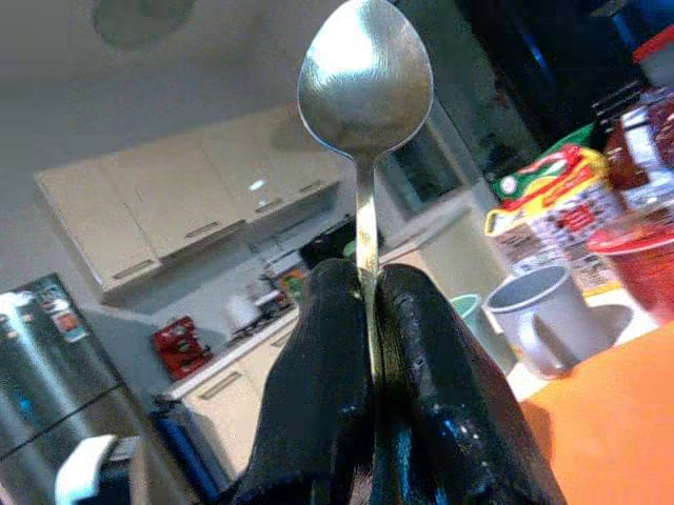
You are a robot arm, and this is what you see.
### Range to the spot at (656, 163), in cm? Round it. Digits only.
41

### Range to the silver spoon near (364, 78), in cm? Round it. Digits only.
13

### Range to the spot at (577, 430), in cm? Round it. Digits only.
30

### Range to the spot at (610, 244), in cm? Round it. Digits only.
39

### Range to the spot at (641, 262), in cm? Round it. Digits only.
35

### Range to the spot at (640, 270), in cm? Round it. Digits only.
35

